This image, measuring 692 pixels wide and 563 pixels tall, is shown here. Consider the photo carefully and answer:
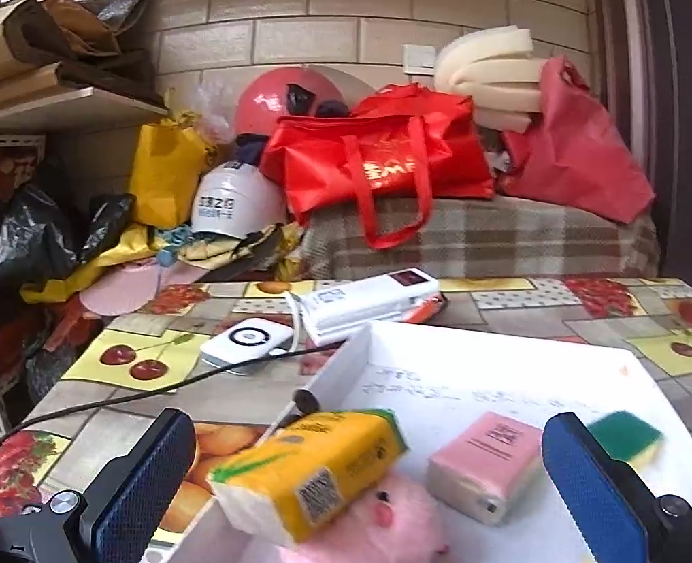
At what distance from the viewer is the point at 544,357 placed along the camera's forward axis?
12.63 inches

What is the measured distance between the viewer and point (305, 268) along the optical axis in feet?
2.507

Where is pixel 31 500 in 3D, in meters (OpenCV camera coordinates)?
(-0.192, 0.127, 0.172)

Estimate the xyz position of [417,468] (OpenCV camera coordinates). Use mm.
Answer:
(43, 113, 234)

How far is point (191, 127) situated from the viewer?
83.3 centimetres

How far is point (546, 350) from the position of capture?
12.60 inches

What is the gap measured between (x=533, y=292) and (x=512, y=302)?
5.1cm

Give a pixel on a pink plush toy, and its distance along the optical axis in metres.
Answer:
[374, 544], 0.138 metres

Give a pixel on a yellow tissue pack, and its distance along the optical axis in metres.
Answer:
(313, 473), 0.138 metres

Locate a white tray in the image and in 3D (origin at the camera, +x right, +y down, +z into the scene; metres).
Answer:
[510, 374], at (0.140, 0.079, 0.331)

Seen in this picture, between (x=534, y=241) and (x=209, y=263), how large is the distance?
612 millimetres

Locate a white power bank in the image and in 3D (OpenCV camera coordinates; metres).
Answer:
[374,303], at (0.029, 0.022, 0.433)

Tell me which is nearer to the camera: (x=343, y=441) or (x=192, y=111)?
(x=343, y=441)

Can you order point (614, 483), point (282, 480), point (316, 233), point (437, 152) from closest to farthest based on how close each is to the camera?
point (614, 483), point (282, 480), point (437, 152), point (316, 233)

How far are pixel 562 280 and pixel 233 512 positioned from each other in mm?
590

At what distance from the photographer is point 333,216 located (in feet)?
2.409

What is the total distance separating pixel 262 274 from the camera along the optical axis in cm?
80.1

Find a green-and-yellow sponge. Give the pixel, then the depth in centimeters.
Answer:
[626, 436], 20.9 centimeters

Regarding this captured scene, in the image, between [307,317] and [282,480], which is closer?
[282,480]

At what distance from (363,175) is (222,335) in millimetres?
399

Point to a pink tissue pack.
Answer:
(486,463)

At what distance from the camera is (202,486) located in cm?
21.9

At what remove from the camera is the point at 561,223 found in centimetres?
70.6
